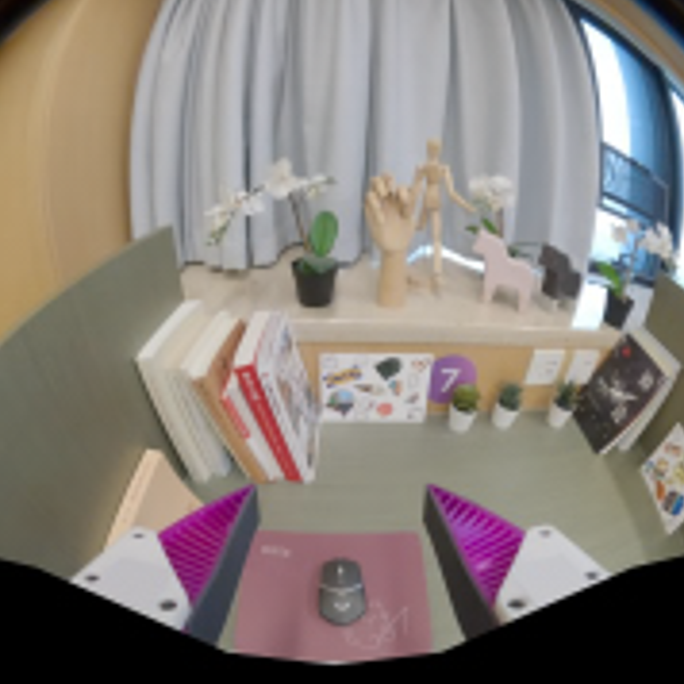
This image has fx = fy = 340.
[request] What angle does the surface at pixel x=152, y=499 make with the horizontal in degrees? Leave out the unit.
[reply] 80
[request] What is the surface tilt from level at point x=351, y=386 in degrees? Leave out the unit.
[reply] 81
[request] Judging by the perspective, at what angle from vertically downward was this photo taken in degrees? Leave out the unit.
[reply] 59
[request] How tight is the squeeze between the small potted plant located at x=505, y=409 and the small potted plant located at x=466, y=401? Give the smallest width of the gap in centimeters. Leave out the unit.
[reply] 4.7
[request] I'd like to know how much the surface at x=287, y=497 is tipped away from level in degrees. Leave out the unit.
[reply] 0
